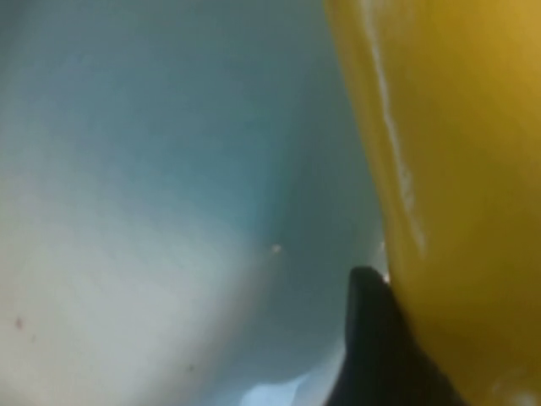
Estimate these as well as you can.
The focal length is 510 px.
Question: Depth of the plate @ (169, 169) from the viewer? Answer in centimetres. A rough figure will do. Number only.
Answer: 15

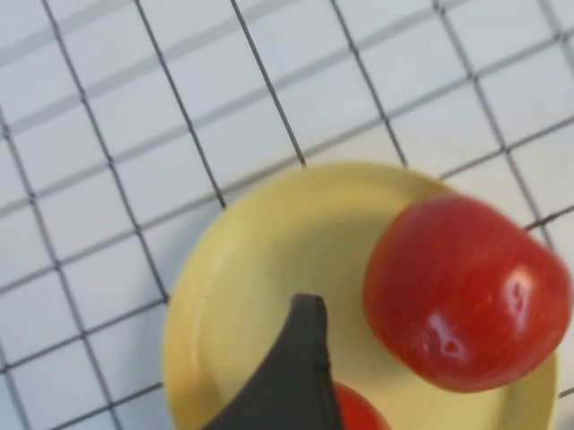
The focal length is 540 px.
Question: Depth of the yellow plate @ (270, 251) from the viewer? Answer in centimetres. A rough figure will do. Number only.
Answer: 29

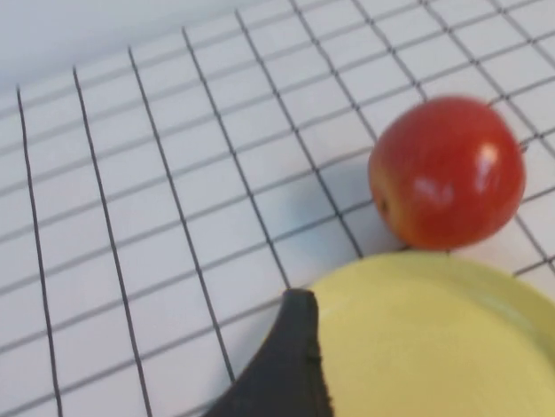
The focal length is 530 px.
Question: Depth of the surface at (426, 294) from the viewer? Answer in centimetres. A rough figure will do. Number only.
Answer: 31

